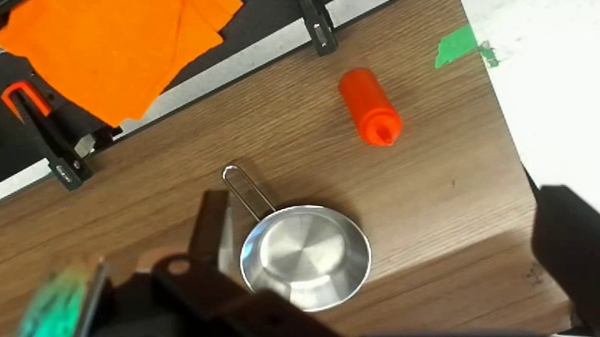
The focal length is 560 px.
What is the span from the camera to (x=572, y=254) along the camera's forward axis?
143 mm

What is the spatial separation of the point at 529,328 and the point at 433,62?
363 mm

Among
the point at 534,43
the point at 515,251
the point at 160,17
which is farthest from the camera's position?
the point at 534,43

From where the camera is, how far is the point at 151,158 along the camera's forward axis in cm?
55.0

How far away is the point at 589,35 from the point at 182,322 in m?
1.359

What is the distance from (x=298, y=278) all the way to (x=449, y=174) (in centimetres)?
19.9

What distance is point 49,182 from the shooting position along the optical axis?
0.557m

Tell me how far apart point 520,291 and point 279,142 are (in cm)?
33.6

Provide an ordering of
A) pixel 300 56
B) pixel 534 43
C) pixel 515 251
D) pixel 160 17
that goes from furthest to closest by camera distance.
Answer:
pixel 534 43 > pixel 515 251 > pixel 300 56 > pixel 160 17

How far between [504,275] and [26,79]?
1.758 ft

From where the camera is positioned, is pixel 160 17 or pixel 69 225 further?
pixel 69 225

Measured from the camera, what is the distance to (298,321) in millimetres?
92

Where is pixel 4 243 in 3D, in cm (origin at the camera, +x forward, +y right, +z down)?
(58.9, -31.4, 8.0)

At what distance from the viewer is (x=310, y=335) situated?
8.9 centimetres

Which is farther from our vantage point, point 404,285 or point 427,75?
point 404,285

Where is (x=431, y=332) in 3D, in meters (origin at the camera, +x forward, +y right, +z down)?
(0.678, 0.156, 0.195)

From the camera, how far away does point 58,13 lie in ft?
1.452

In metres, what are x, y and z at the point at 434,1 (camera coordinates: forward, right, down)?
(0.489, 0.118, -0.147)

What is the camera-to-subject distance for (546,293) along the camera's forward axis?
2.156ft

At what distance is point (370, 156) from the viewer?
56.1 cm

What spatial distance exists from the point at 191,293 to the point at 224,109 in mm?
433

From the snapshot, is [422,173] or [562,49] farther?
[562,49]

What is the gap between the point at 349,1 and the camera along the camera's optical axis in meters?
1.112
